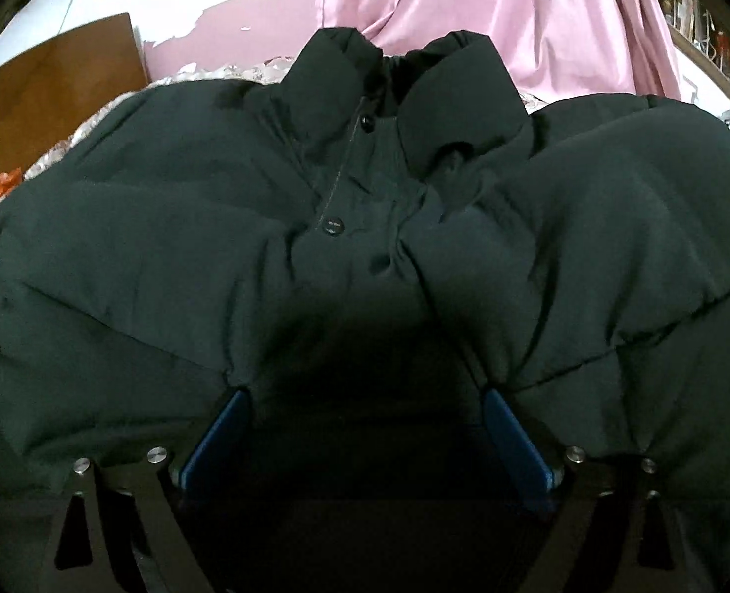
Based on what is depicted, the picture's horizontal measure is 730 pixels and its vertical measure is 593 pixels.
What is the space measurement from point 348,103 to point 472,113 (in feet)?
0.336

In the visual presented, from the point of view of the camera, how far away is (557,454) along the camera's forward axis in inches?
2.54

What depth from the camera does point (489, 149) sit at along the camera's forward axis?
17.5cm

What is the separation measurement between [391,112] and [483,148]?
8.4 cm

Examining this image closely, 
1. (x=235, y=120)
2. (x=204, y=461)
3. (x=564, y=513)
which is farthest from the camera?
(x=235, y=120)

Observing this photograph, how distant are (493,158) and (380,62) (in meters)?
0.136

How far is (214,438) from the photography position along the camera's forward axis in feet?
0.260

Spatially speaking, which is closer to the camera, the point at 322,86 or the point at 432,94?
the point at 432,94

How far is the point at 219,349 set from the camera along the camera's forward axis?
5.26 inches

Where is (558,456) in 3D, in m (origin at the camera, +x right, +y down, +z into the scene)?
(0.054, 0.044, 0.064)

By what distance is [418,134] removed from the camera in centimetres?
19.1

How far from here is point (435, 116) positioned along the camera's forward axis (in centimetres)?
17.8

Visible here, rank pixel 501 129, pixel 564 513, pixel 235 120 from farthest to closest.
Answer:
pixel 235 120 → pixel 501 129 → pixel 564 513

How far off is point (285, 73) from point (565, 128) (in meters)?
0.576

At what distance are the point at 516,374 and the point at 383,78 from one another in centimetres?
23.6

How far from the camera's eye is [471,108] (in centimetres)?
16.8

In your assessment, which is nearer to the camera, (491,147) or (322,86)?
(491,147)

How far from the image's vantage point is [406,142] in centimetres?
20.0

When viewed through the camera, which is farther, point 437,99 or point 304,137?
point 304,137

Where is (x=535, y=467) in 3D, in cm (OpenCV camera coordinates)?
(4.7, 4.7, 6.5)

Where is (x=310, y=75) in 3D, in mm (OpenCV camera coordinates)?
(-44, -181, 199)

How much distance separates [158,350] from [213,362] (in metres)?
0.034

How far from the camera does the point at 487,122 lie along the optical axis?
169 mm
